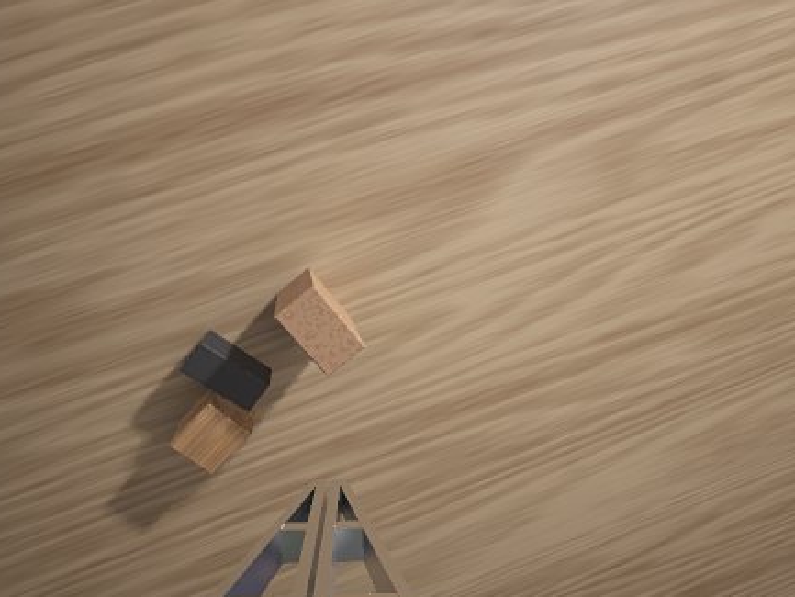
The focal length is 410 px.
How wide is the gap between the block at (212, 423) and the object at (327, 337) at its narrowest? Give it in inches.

2.8 in

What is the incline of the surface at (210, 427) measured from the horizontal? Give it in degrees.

0 degrees

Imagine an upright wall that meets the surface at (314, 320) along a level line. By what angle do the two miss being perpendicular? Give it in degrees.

0 degrees

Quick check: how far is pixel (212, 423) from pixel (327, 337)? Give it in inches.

4.1 in

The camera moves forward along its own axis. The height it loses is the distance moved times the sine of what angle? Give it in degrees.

72 degrees

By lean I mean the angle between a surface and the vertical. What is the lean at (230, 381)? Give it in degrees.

90 degrees

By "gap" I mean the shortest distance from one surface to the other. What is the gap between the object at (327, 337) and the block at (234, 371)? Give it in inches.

1.6 in

